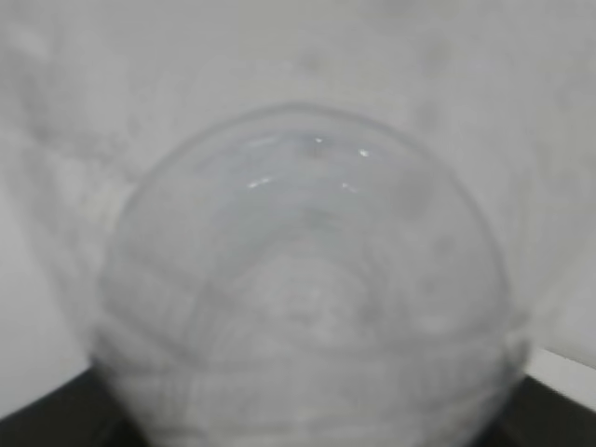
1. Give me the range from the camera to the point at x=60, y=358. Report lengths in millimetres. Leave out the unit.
328
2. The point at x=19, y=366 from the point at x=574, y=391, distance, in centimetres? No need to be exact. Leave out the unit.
40
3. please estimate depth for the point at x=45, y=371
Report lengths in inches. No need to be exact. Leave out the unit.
13
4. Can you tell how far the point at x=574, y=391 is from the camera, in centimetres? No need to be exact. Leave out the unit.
34
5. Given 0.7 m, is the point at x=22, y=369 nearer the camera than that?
yes
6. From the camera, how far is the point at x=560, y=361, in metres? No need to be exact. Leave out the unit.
0.36
